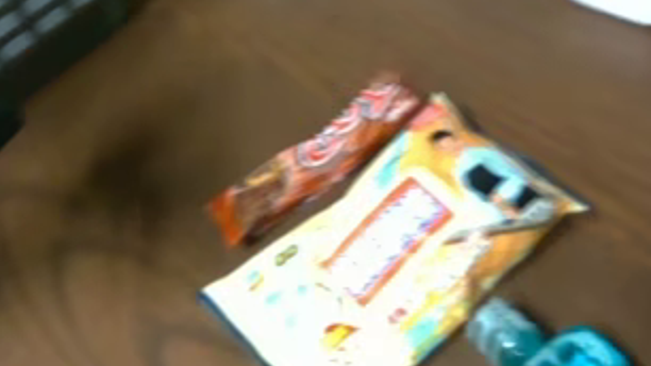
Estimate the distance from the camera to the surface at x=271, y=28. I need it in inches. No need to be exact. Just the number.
25

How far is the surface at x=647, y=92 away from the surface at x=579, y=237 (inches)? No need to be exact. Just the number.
5

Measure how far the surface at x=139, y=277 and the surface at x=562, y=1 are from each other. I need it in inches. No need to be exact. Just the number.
16

